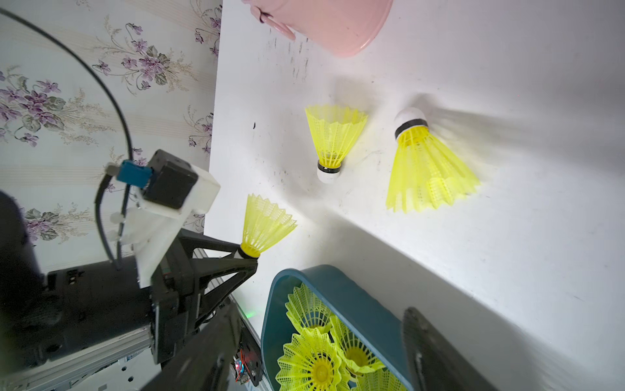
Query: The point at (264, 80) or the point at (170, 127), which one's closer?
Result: The point at (264, 80)
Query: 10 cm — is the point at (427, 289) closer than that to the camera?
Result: No
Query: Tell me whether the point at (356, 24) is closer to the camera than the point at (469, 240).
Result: No
